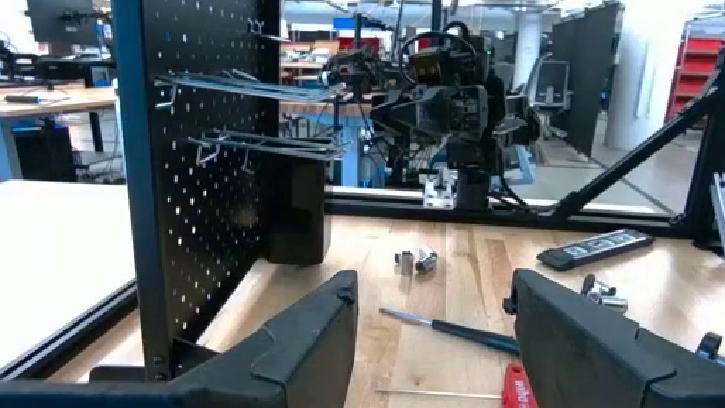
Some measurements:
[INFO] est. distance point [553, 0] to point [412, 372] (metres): 4.481
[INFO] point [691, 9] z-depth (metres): 4.045
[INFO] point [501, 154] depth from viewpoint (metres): 0.702
